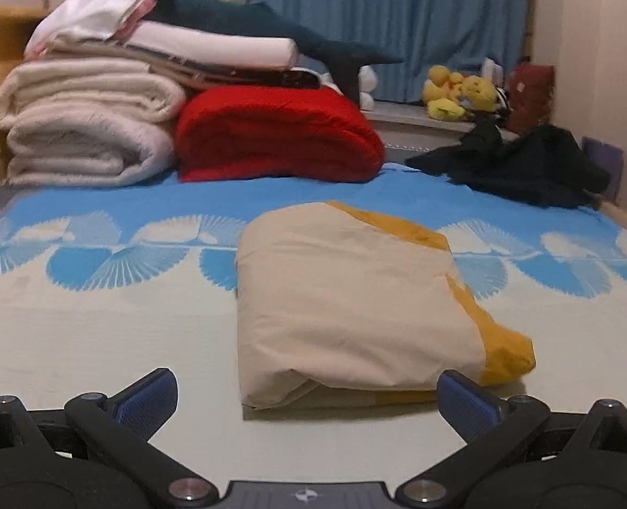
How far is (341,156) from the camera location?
108.9cm

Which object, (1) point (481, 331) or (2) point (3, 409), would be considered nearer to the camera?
(2) point (3, 409)

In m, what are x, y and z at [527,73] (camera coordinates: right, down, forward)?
(1.000, -0.864, 1.544)

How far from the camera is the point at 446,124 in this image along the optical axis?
1566mm

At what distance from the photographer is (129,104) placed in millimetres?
997

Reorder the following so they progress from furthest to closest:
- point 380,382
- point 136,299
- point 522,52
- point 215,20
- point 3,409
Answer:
point 522,52 > point 215,20 > point 136,299 > point 380,382 > point 3,409

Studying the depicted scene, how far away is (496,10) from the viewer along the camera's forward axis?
1884mm

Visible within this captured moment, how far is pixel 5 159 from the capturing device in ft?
3.288

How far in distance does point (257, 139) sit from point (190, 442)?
2.827 feet

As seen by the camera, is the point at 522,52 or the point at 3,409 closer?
the point at 3,409

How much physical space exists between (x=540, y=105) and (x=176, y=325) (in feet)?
5.701

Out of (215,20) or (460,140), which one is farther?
(460,140)

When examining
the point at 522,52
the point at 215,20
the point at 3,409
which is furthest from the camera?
the point at 522,52

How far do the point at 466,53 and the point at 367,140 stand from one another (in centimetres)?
149.2

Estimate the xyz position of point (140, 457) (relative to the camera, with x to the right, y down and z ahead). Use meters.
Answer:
(-0.034, 0.039, 0.065)

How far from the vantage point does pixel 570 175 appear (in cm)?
111.1

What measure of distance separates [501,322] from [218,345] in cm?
40.1

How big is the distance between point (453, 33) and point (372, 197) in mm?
1660

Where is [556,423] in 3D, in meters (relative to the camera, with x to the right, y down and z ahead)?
(0.059, 0.040, 0.078)

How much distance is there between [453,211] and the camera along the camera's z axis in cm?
96.7

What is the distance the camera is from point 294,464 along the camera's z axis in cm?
31.4

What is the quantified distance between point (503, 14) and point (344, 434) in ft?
8.157

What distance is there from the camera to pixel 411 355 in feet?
1.225
